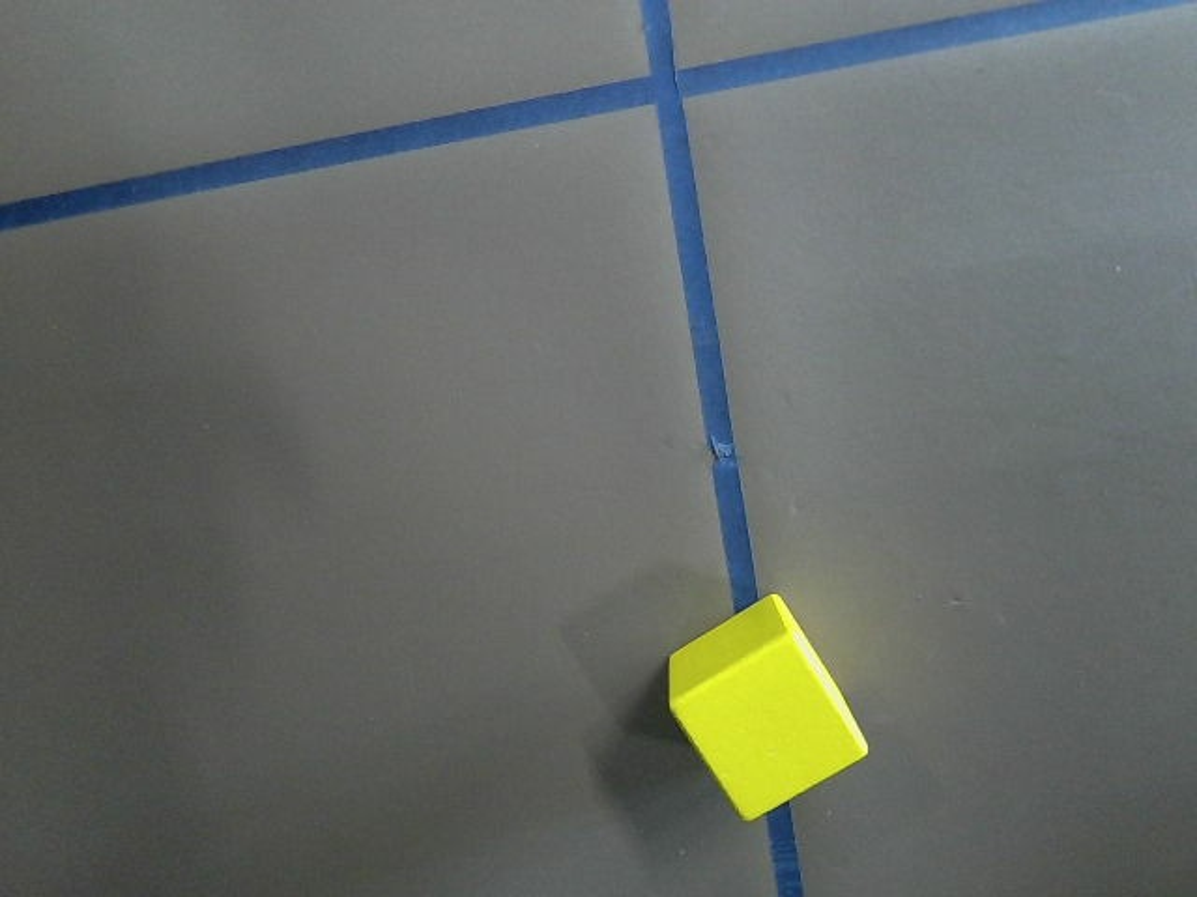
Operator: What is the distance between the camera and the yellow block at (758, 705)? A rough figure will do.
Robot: In camera coordinates, the yellow block at (758, 705) has a depth of 11 inches.
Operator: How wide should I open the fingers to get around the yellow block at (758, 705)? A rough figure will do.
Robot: The estimated width of the yellow block at (758, 705) is 2 inches.
